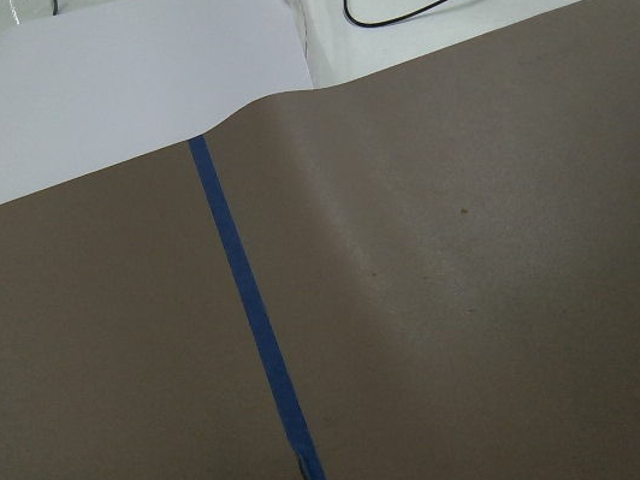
[request] What's the camera depth reading for pixel x=415, y=294?
[reply] 10.9 in
[request] What depth does the camera see pixel x=511, y=408 at?
[reply] 9.6 in
[request] Please compare pixel x=130, y=28 and pixel x=197, y=344 and say which is nearer to the camera.
[reply] Pixel x=197, y=344
[request] In the actual world, pixel x=130, y=28 is how far from pixel x=511, y=408?
[reply] 19.8 in
[request] Camera distance of pixel x=123, y=336?
[reply] 11.0 in
